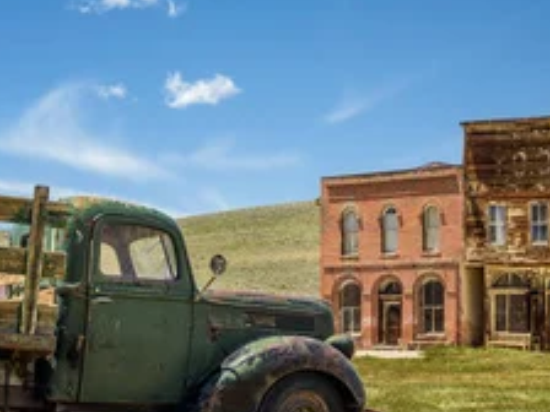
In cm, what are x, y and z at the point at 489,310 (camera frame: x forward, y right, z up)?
(3984, 818, -398)

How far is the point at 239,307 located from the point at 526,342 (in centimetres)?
2976

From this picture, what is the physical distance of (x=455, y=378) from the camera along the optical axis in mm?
24961

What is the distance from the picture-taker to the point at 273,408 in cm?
1001

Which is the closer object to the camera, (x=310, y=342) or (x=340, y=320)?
(x=310, y=342)

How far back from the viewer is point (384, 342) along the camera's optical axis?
137 ft

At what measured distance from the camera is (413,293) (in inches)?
1609

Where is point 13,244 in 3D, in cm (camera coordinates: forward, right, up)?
(1006, -247, -37)

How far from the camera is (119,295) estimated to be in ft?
31.9

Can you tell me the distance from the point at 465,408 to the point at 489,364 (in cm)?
1536

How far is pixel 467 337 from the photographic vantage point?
39.5 m

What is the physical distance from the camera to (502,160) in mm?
39933

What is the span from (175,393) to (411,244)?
1249 inches

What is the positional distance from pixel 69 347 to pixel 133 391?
745 millimetres

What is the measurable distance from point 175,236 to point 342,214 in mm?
32994

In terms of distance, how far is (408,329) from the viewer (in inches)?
1602

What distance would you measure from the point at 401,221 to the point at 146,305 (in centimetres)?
3216

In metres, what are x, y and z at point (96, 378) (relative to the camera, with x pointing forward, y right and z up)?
(9.62, -1.62, -1.58)

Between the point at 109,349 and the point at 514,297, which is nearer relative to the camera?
the point at 109,349

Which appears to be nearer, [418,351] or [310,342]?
[310,342]

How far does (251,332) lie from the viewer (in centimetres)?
1056
